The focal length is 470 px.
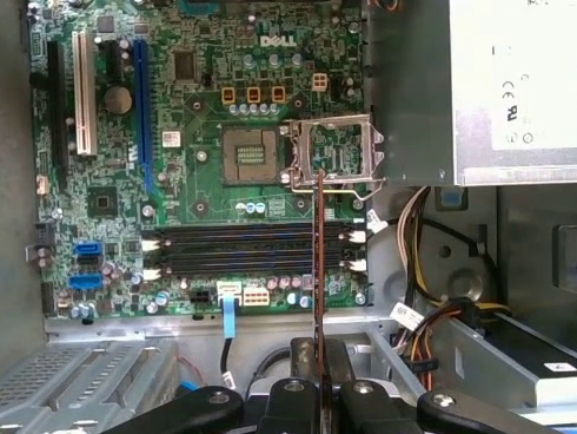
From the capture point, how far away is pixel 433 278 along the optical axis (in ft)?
1.213

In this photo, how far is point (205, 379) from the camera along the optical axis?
1.184ft

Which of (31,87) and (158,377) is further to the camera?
(31,87)

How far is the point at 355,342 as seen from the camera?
1.177 ft

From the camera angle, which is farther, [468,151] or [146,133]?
[146,133]

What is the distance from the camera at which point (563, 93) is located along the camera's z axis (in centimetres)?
21.2

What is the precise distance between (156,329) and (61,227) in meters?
0.105

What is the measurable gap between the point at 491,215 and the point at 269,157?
0.183 metres

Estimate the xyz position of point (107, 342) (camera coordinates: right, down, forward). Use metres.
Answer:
(-0.136, 0.094, 0.348)

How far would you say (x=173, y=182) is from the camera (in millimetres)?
344

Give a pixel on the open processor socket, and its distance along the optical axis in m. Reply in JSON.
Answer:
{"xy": [256, 155], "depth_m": 0.346}

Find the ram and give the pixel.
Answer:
(319, 276)

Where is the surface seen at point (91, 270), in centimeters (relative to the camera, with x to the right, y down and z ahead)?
(-14.7, 4.0, 34.4)

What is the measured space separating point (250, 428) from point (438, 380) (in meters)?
0.270

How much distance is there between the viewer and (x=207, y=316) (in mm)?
363

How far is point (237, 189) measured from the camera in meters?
0.347

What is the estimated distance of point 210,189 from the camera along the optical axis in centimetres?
34.6

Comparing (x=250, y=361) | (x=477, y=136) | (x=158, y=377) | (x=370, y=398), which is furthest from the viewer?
(x=250, y=361)

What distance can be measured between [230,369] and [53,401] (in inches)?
5.62
